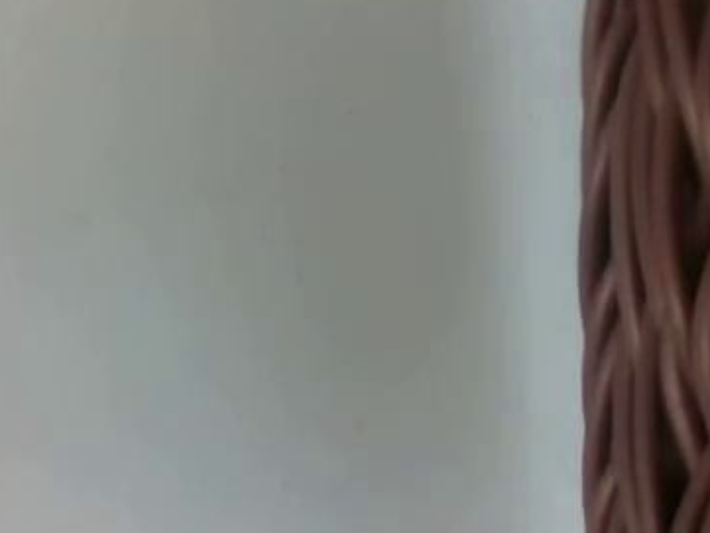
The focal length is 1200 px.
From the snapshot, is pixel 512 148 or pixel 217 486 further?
pixel 512 148

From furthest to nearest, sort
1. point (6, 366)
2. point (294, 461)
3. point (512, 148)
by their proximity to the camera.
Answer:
point (512, 148) > point (294, 461) > point (6, 366)

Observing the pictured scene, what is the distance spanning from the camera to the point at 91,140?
0.259 metres

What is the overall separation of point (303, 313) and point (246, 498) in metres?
0.046

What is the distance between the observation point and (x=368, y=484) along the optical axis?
29.3cm

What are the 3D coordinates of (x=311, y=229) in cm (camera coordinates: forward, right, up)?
(28.7, -1.0, 0.9)

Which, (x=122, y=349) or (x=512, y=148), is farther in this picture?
(x=512, y=148)

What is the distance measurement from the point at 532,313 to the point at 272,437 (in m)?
0.083

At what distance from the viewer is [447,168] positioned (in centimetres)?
30.8

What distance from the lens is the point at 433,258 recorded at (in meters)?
0.305

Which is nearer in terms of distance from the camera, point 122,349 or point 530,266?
point 122,349

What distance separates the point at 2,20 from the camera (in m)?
0.251

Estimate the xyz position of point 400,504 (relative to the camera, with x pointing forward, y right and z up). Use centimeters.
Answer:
(29.7, 1.1, -5.9)

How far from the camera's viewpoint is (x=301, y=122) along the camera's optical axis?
0.287 m

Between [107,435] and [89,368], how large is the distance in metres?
0.015

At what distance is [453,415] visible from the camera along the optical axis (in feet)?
1.006

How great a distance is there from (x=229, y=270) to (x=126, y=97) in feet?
0.147

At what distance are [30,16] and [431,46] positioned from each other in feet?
0.335

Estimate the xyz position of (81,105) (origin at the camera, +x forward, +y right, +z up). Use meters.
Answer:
(0.259, -0.059, 0.035)

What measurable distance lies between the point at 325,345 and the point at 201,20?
0.080 m

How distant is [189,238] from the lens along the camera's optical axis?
10.65 inches

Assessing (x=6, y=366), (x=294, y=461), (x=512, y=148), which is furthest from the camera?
(x=512, y=148)

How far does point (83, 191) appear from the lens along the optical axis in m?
0.258
